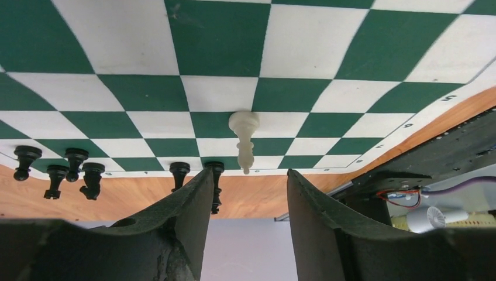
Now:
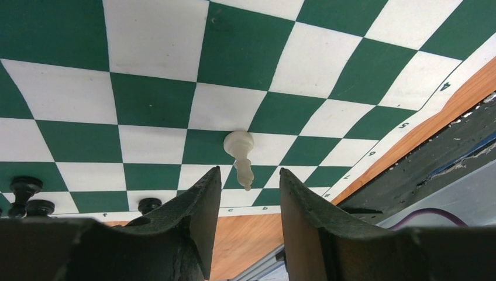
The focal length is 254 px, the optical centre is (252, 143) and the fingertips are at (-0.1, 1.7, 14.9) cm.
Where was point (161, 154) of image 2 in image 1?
[174, 131]
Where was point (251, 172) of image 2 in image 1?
[250, 155]
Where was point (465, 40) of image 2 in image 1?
out of view
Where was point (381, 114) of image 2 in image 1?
[412, 89]
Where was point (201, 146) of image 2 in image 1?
[209, 124]
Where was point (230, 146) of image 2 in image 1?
[234, 126]
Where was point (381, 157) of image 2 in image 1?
[423, 128]
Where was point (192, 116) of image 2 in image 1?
[190, 101]
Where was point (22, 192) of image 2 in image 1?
[73, 161]
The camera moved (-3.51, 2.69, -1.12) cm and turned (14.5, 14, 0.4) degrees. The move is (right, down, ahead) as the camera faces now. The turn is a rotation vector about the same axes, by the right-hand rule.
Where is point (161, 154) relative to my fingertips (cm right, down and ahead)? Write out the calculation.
Match in image 1: (174, 131)
Lens distortion: small
Without the rotation = (174, 131) rotated by (-14.5, -14, -0.4) degrees = (96, 200)
Shift in x = 96 − 161 = -65 px
Pixels from centre = 96 − 252 = -156 px
Depth = (focal length × move right − pixels from centre × move ahead) ÷ shift = (254 × (-3.51) − (-156) × (-1.12)) ÷ (-65) = (-891.54 − 174.72) ÷ (-65) = -1066.26 ÷ (-65) = 16.4 cm
Right of the camera = (x − centre x) × depth ÷ focal length = (161 − 252) × 16.4 ÷ 254 = -5.9 cm
Down from the camera = (y − centre y) × depth ÷ focal length = (154 − 143) × 16.4 ÷ 254 = 0.7 cm
From the fingertips = (right, down, depth) − fingertips = (-5.9, 0.7, 16.4) − (-0.1, 1.7, 14.9) = (-5.8, -1.0, 1.5) cm
If I closed now, would that point be between the fingertips? no
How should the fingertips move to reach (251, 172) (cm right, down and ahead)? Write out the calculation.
Match in image 1: (250, 155)
Lens distortion: small
Without the rotation = (250, 155) rotated by (-14.5, -14, -0.4) degrees = (185, 224)
Shift in x = 185 − 251 = -66 px
Pixels from centre = 185 − 252 = -67 px
Depth = (focal length × move right − pixels from centre × move ahead) ÷ shift = (254 × (-3.51) − (-67) × (-1.12)) ÷ (-66) = (-891.54 − 75.04) ÷ (-66) = -966.58 ÷ (-66) = 14.6 cm
Right of the camera = (x − centre x) × depth ÷ focal length = (251 − 252) × 14.6 ÷ 254 = -0.1 cm
Down from the camera = (y − centre y) × depth ÷ focal length = (172 − 143) × 14.6 ÷ 254 = 1.7 cm
From the fingertips = (right, down, depth) − fingertips = (-0.1, 1.7, 14.6) − (-0.1, 1.7, 14.9) = (0.0, 0.0, -0.3) cm
If I closed now, would that point be between the fingertips? yes
